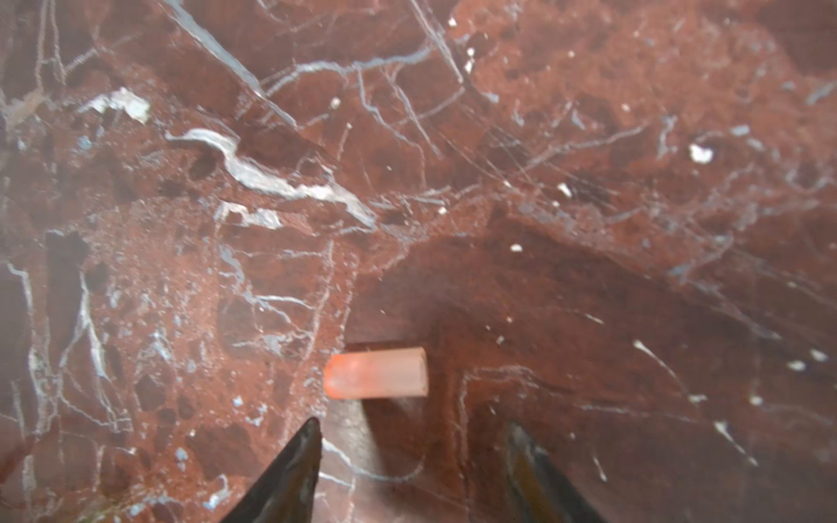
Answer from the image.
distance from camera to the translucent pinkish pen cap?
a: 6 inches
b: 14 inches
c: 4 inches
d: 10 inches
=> c
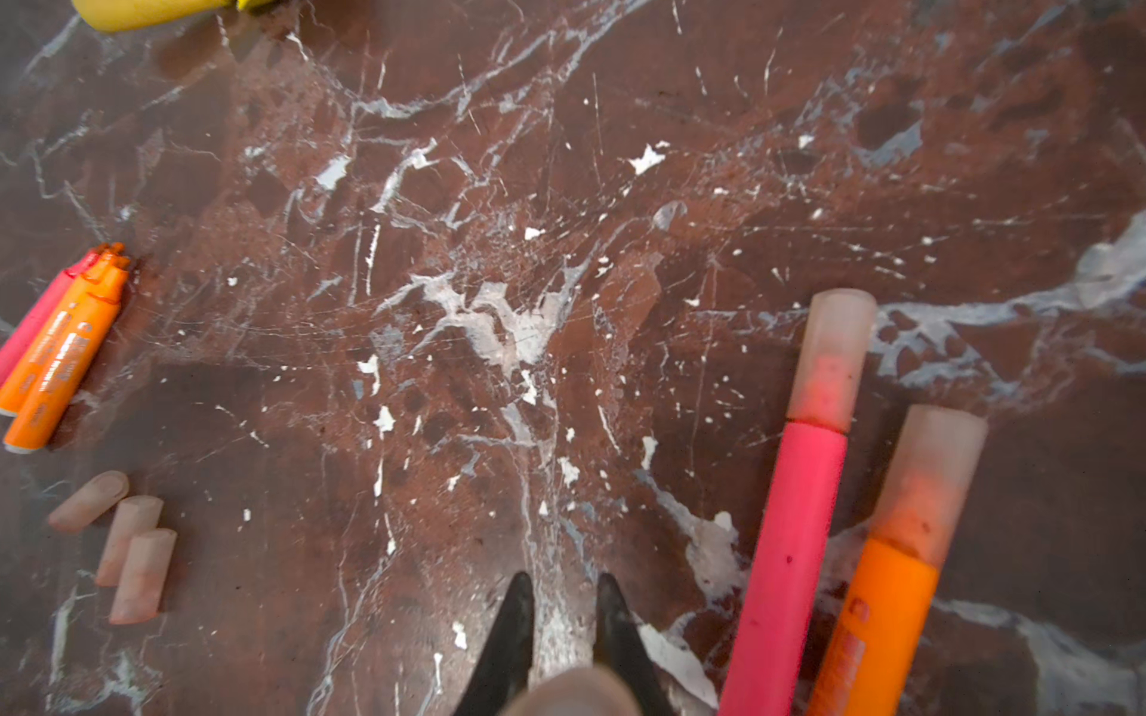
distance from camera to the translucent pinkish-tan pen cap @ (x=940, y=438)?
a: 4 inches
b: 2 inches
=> a
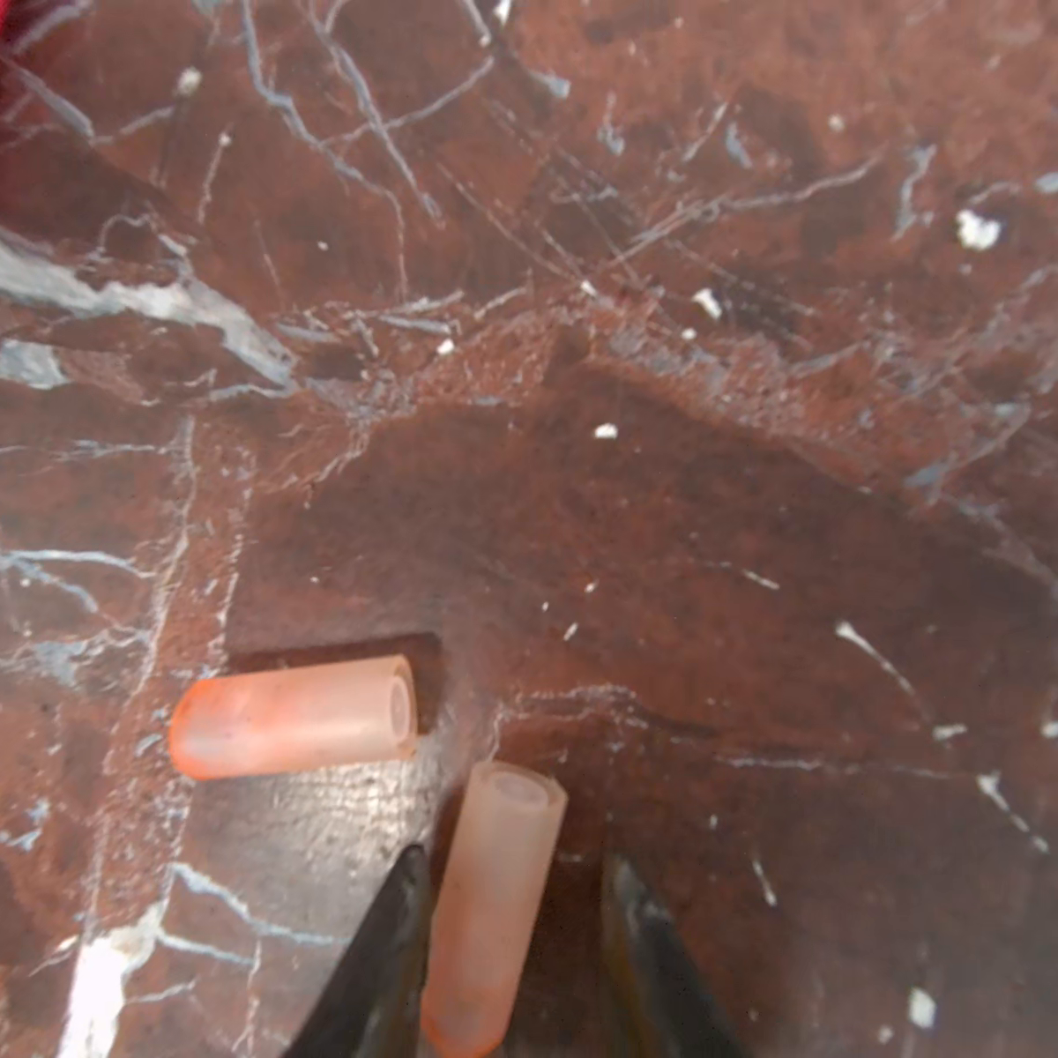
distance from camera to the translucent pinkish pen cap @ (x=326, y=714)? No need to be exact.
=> 4 inches
